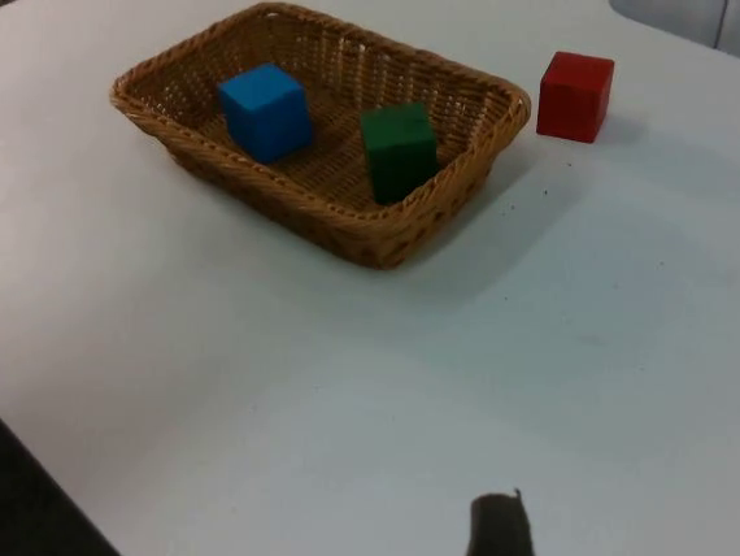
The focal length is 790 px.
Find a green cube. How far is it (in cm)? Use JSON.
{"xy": [399, 139], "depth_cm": 55.8}
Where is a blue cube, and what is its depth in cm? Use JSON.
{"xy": [264, 100], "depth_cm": 60.2}
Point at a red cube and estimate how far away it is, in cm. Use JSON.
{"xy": [575, 87], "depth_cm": 62.1}
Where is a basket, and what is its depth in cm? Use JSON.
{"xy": [481, 104], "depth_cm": 60.8}
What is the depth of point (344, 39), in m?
0.665
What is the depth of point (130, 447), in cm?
47.1
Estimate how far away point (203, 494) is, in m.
0.448
